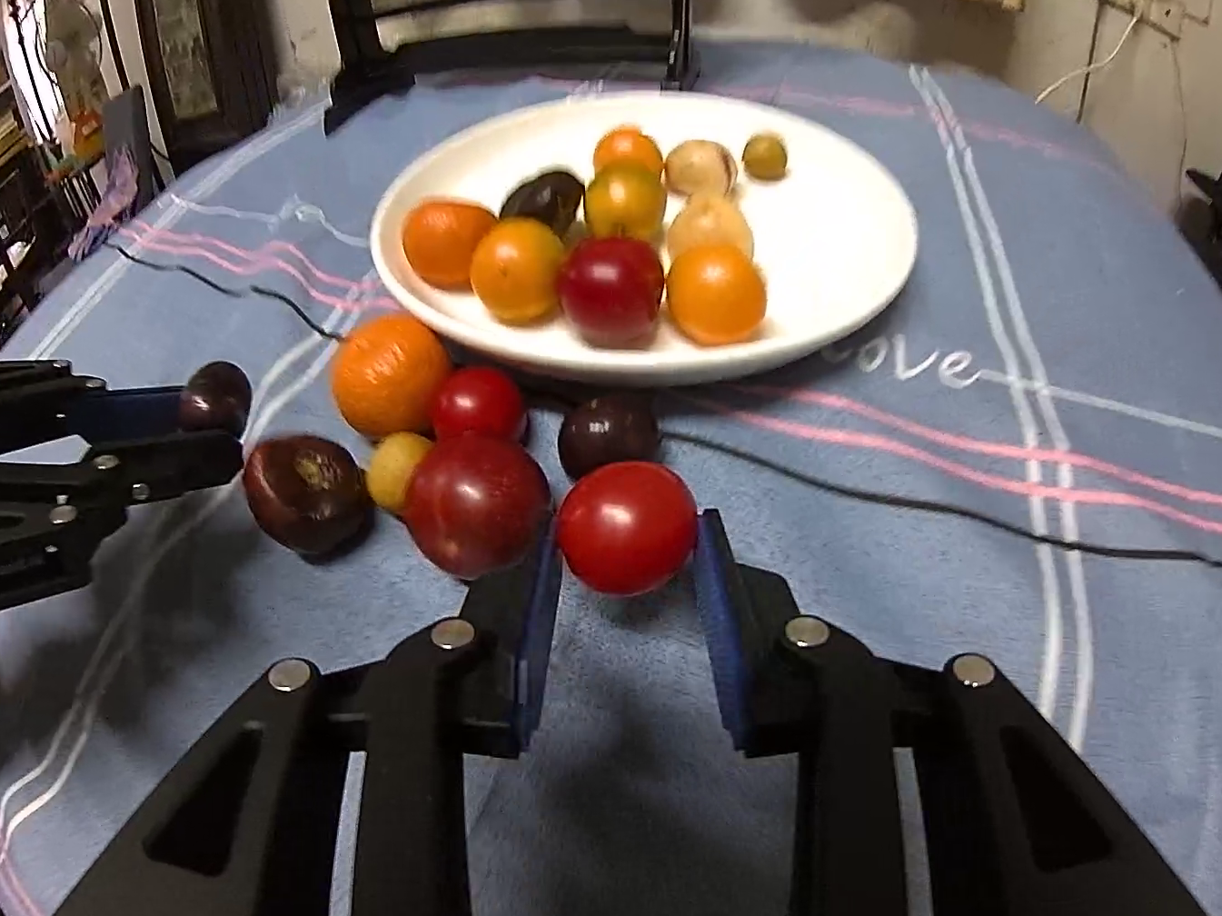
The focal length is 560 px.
<question>If a divider were set up midway between the red cherry tomato at (626, 527) and the dark brown fruit at (303, 492), which compartment would the red cherry tomato at (626, 527) end up in, from the camera's view: left or right? Return JSON.</question>
<answer>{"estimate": "right"}</answer>
<question>To bring the dark brown fruit at (303, 492) to the middle of the view, should the image content be dragged left or right? Return JSON.</question>
<answer>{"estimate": "right"}</answer>
